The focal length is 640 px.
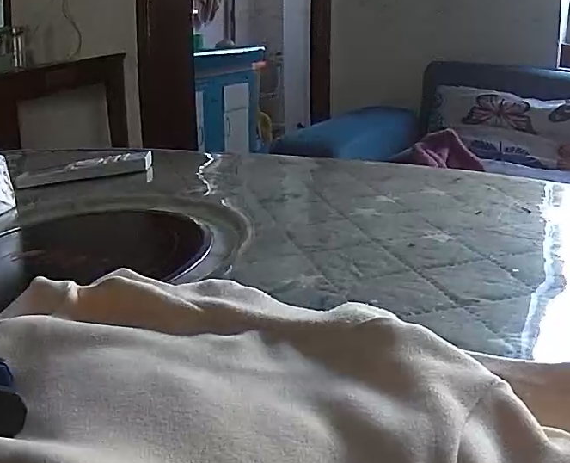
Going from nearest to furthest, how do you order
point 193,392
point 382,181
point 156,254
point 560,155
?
point 193,392 < point 156,254 < point 382,181 < point 560,155

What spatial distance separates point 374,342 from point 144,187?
0.45m

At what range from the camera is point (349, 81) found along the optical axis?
7.203 feet

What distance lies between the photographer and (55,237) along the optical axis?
509 mm

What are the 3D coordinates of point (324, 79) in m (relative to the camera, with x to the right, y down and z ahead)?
(0.125, -0.544, 2.246)

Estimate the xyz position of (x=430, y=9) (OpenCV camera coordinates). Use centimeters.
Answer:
(44.6, -75.2, 201.0)

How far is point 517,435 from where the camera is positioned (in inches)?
7.10

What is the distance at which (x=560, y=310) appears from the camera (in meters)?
0.32

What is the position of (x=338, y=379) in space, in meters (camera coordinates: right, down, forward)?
(0.018, 0.051, 0.216)

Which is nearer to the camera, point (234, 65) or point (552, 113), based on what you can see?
point (552, 113)

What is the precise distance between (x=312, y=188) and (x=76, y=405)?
1.246 feet

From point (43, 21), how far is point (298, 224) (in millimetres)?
2736

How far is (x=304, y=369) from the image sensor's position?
23.0cm

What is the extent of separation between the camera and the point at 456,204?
1.686 feet

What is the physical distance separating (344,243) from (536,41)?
175.3 centimetres

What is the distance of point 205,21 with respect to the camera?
382.3 centimetres

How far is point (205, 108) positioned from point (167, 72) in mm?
628

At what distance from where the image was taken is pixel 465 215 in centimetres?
48.6

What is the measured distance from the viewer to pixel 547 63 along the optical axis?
1.89m

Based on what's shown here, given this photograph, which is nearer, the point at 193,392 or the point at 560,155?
the point at 193,392

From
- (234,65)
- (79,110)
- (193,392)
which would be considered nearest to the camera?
(193,392)

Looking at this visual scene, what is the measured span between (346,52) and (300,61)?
248.9 cm
